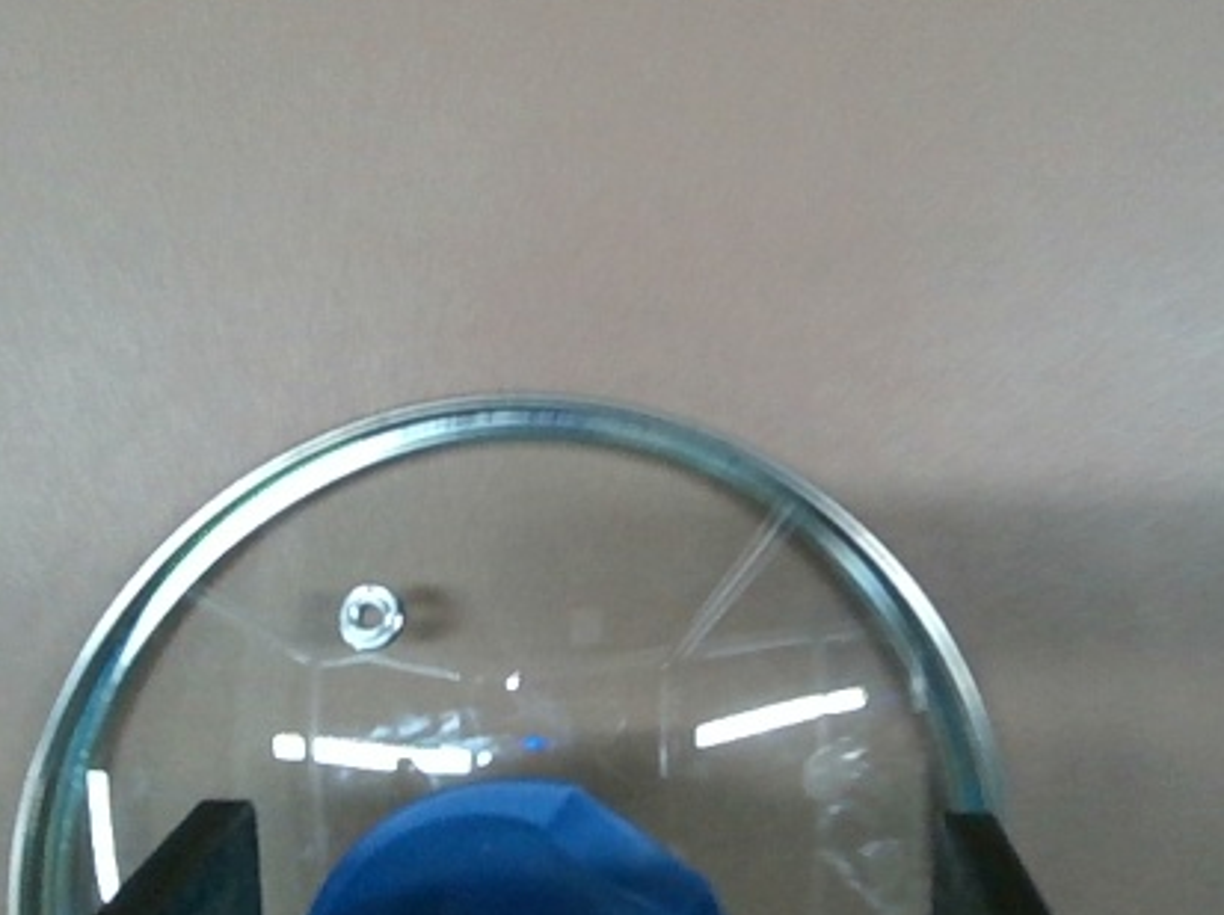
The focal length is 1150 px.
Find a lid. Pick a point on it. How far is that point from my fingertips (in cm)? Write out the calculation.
Where the fingertips would meet: at (598, 876), depth ≈ 16.4 cm
Lid: at (460, 593), depth ≈ 20.9 cm
Ahead = object depth − fingertip depth = 20.9 − 16.4 = 4.5 cm
Right of the fingertips ≈ -2.8 cm
Down from the fingertips ≈ -3.5 cm
Distance = √(ahead² + right² + down²) = √(4.5² + (-2.8)² + (-3.5)²) = 6.4 cm
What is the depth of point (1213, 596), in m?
0.222
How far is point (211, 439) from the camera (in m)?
0.206
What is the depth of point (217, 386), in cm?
20.6
